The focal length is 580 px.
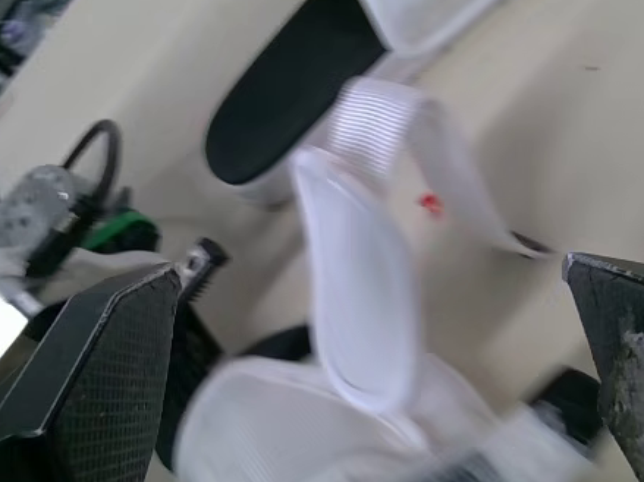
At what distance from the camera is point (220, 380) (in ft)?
0.643

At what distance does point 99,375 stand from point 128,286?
0.059ft

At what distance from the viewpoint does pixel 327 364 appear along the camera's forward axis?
0.158 meters

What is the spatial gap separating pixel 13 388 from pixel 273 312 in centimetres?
20.4

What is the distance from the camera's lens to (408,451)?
15.4 centimetres

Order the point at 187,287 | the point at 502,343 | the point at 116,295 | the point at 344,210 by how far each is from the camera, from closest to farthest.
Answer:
the point at 116,295, the point at 344,210, the point at 502,343, the point at 187,287

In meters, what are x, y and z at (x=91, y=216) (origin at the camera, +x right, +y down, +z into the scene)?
(-0.094, -0.010, 0.235)

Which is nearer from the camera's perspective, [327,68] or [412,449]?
[412,449]

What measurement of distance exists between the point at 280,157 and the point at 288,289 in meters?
0.063

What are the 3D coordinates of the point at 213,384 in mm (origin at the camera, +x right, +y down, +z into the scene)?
(-37, 49, 197)

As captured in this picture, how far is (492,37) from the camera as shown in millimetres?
255

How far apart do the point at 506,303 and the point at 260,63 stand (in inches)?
7.80

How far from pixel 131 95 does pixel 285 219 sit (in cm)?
23.9

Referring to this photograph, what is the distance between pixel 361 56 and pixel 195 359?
0.163 metres

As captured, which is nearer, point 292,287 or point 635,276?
point 635,276

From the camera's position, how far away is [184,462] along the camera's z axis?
0.623 feet

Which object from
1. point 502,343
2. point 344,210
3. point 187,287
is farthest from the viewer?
point 187,287

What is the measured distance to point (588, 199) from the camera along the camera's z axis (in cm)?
19.6

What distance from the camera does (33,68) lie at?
0.670 metres

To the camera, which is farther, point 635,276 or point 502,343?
point 502,343

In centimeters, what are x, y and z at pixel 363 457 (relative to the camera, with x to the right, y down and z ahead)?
(1.1, 6.0, 15.7)

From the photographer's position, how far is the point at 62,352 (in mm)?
68

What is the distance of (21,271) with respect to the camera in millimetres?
202
